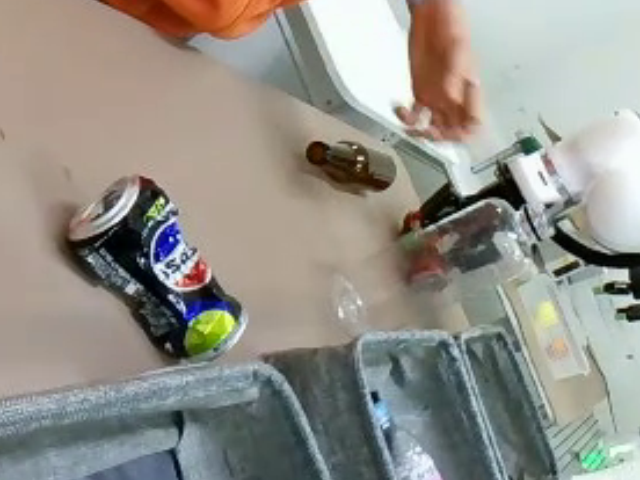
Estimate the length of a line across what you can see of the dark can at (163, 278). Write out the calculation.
Actual size ~ 12.8 cm
Opposite edges: (98, 202), (224, 350)
Size in pixels = sqrt((224 - 98)**2 + (350 - 202)**2) = 194 px
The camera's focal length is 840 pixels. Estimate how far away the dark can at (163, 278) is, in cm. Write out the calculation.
Depth = focal length * actual size / size in pixels = 840 * 12.8 / 194 = 55.4 cm
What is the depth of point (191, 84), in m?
0.76
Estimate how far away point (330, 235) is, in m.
0.92
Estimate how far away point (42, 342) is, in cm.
46.4
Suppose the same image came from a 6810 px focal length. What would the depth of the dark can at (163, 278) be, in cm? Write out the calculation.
Depth = focal length * actual size / size in pixels = 6810 * 12.8 / 194 = 449.3 cm
